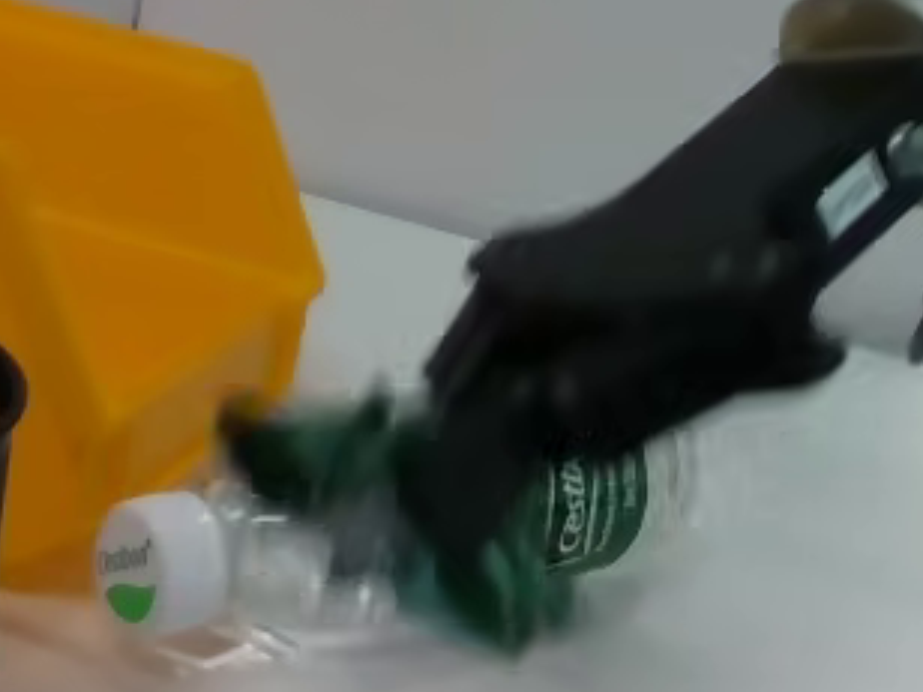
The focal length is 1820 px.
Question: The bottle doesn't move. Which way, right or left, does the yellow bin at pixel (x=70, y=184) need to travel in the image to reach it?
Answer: right

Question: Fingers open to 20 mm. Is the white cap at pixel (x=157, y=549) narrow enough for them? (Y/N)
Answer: N

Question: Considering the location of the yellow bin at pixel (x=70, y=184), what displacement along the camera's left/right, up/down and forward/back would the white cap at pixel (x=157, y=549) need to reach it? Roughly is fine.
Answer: 58 mm left, 84 mm up, 140 mm forward

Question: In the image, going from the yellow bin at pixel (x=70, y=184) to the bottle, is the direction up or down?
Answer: down

